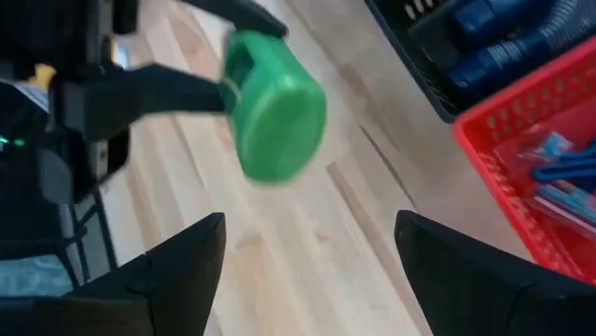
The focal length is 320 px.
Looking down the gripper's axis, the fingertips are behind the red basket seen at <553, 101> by 8.6 cm.
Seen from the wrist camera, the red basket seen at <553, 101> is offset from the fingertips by 13.7 cm to the right.
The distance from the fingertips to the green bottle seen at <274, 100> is 4.6 cm.
